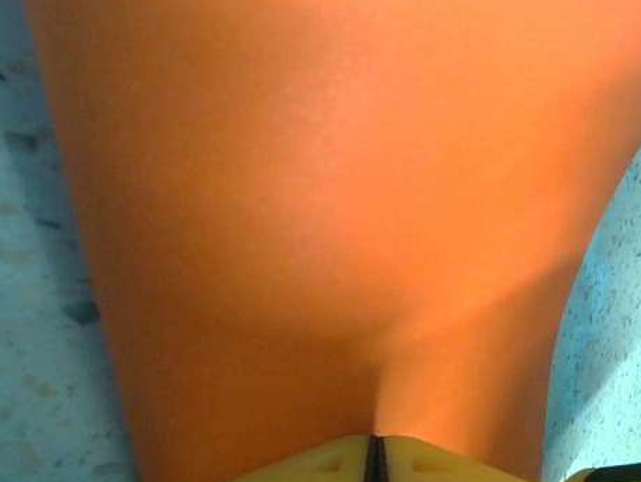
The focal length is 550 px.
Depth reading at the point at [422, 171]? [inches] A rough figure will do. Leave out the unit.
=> 3
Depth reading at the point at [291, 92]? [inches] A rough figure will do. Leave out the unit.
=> 3
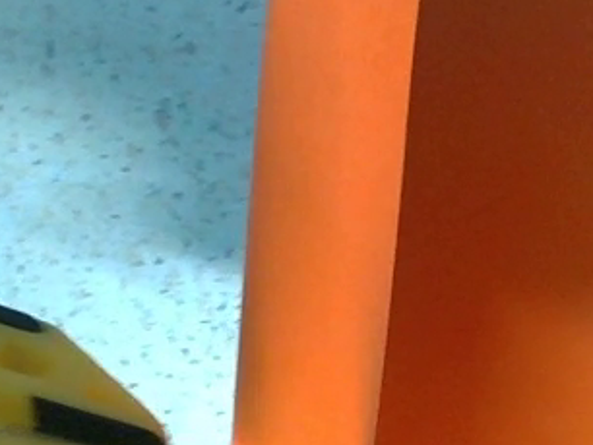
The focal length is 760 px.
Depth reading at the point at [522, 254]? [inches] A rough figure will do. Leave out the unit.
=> 5
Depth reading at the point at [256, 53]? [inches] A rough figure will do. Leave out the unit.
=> 7
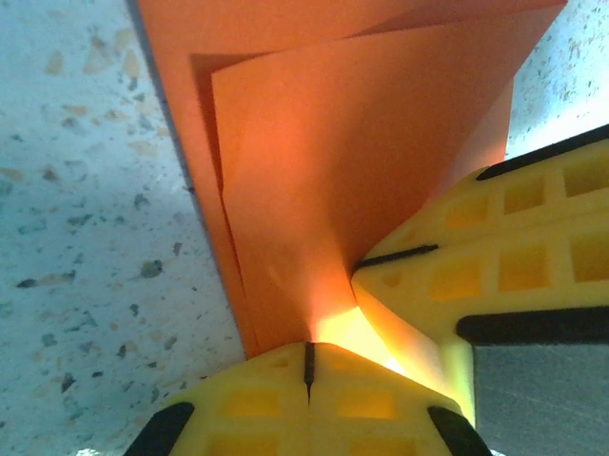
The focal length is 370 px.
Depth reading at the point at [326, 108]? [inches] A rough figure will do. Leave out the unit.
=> 3
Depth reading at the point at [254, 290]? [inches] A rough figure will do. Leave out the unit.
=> 3
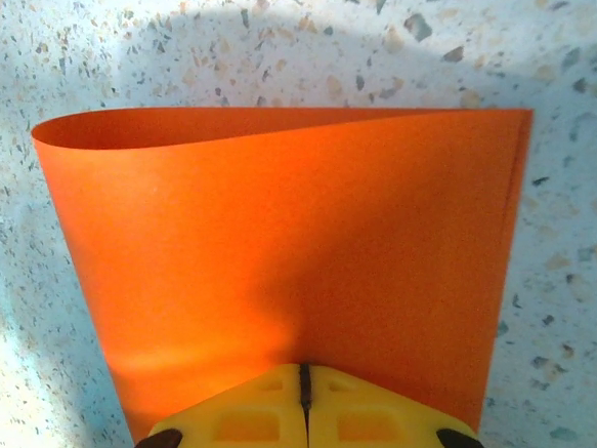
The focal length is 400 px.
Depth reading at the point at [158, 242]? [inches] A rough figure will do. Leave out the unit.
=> 3
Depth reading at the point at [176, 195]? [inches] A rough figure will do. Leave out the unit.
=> 3
